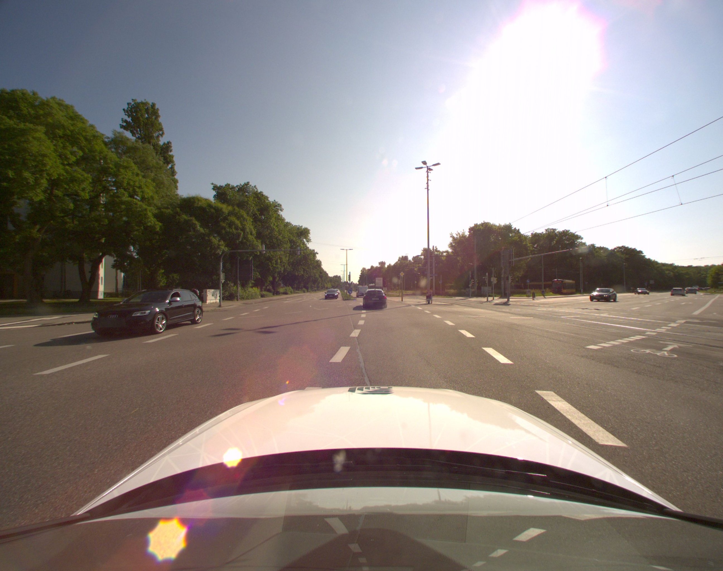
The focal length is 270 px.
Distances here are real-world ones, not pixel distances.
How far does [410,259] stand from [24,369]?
2055 inches

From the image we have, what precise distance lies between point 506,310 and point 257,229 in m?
31.2

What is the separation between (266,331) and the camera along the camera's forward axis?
1017 cm

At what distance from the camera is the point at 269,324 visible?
12289 millimetres

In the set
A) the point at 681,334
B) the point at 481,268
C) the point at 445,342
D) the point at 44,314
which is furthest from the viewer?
the point at 481,268

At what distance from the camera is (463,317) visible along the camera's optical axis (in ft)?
47.9

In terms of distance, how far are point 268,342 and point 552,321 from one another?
46.5 feet

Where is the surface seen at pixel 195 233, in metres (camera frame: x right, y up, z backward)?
(-16.59, 4.85, -26.22)

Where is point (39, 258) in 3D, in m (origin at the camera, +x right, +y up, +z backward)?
(-28.46, 2.18, -23.53)

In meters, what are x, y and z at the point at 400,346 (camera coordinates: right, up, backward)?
(0.90, -1.66, -7.20)

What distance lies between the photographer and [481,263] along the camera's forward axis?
2743 inches

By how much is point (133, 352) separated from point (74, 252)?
2693cm

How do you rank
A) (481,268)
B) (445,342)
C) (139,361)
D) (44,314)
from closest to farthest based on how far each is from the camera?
(139,361), (445,342), (44,314), (481,268)

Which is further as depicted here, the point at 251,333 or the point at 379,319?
the point at 379,319

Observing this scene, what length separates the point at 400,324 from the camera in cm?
1155

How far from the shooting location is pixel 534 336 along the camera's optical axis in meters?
8.92

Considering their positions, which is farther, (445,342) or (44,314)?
(44,314)

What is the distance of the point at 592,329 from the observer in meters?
11.3

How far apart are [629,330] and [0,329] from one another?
92.3 ft

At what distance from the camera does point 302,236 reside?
69344mm

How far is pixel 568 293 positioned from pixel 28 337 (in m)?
77.6

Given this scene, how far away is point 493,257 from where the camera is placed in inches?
2570

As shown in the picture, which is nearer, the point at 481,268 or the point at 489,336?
the point at 489,336
